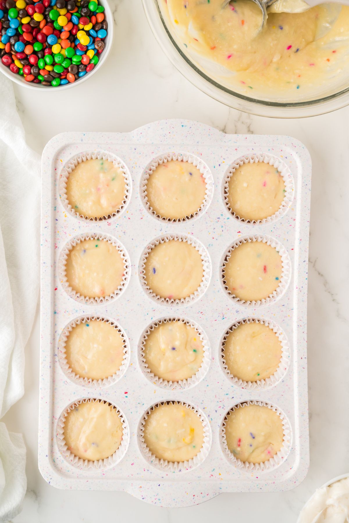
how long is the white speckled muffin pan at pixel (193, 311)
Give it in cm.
37.4 cm
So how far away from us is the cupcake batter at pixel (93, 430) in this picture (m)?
0.585 m
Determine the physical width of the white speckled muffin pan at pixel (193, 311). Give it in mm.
258 mm
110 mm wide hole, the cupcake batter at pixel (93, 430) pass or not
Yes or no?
yes
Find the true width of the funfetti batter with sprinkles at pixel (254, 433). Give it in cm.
6.1 cm
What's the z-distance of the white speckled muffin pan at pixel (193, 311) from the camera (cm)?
58.2 cm
